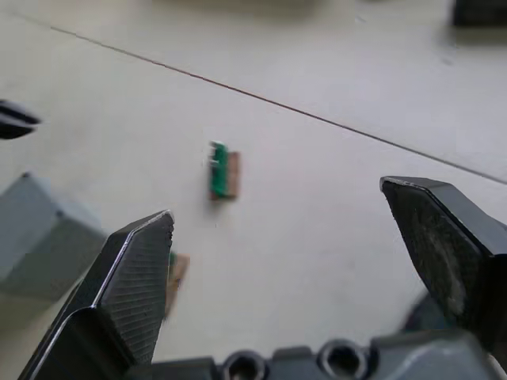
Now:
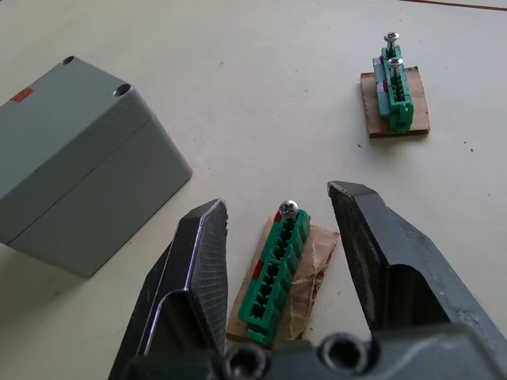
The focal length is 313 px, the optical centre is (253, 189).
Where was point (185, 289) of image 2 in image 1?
on the gripper
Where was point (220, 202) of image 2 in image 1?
on the gripper
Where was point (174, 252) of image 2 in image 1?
on the gripper
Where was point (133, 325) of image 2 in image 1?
on the gripper
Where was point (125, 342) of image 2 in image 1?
on the gripper
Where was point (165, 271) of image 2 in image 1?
on the gripper
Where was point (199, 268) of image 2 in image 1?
on the gripper
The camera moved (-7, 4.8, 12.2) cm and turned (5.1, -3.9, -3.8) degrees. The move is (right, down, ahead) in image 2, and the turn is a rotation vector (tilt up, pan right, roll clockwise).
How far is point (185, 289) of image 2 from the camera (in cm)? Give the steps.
Match in image 1: it moves with the camera, so can't triangulate
Depth by eye ≈ 6.2 cm
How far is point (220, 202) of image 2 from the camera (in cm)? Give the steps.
Match in image 1: it moves with the camera, so can't triangulate
Depth by eye ≈ 9.6 cm
